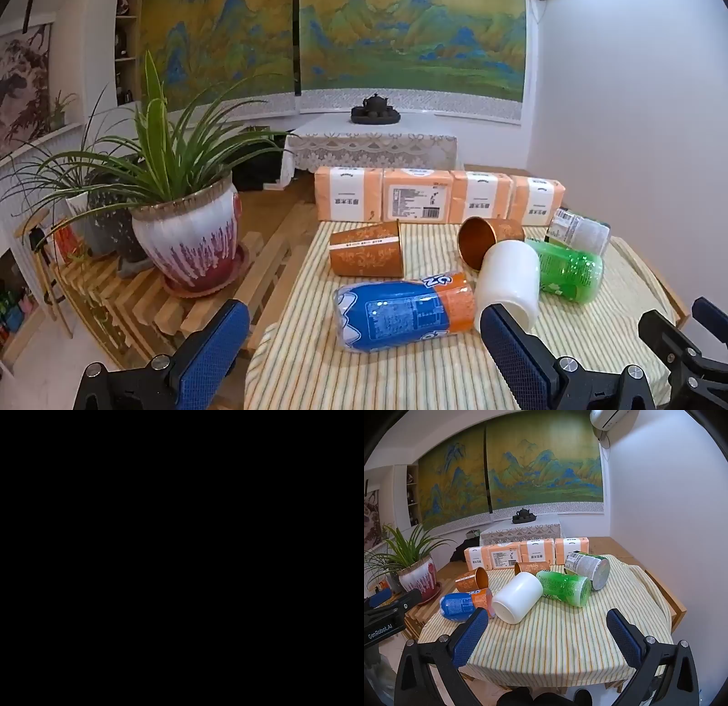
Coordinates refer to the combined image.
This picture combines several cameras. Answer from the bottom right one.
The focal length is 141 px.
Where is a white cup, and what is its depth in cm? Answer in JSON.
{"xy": [517, 598], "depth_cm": 24.8}
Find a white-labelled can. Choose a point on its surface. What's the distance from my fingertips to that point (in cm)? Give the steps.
Where the fingertips would meet: at (548, 606), depth ≈ 12.9 cm
White-labelled can: at (588, 568), depth ≈ 31.0 cm
Ahead = object depth − fingertip depth = 31.0 − 12.9 = 18.1 cm
Right of the fingertips ≈ 9.3 cm
Down from the fingertips ≈ -3.4 cm
Distance = √(ahead² + right² + down²) = √(18.1² + 9.3² + (-3.4)²) = 20.6 cm
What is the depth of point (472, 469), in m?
1.36
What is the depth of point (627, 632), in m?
0.07
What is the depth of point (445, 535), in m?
1.81
